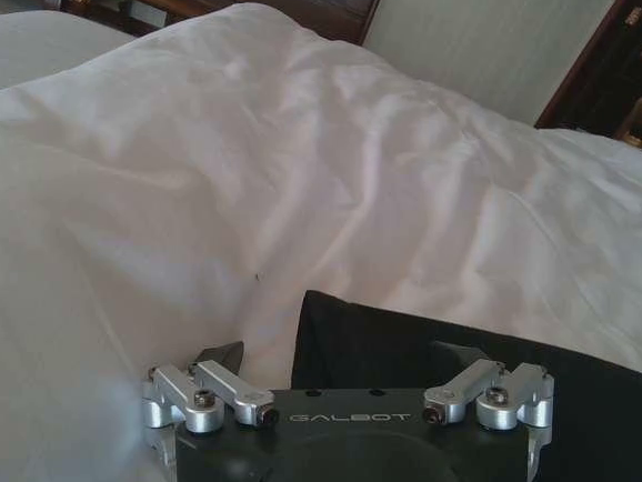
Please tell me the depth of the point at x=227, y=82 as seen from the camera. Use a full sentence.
The range from the camera to the point at x=227, y=82 is 17.0 in.
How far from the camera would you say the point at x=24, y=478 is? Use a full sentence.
The camera is separated from the point at x=24, y=478 by 4.2 in.
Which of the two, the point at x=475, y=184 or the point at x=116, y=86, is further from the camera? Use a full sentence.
Depth comparison of the point at x=475, y=184 and the point at x=116, y=86: the farther is the point at x=475, y=184.
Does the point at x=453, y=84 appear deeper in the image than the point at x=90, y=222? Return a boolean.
true
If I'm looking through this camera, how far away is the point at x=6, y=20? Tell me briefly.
The depth at the point at x=6, y=20 is 37.2 in.
